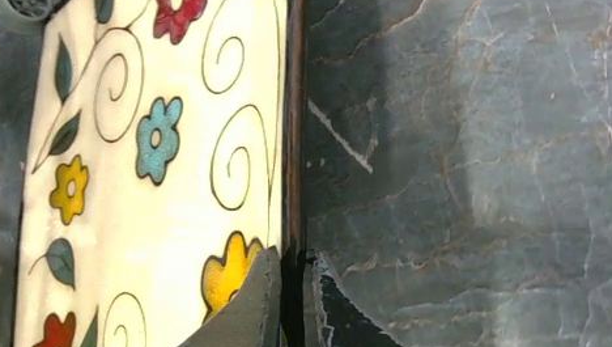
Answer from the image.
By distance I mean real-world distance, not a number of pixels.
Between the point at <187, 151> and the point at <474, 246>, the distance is 0.108 m.
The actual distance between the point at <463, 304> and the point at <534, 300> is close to 0.022 m.
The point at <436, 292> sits 0.180 m from the camera.
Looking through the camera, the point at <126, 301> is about 0.223 m away.
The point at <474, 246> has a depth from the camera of 0.173 m.
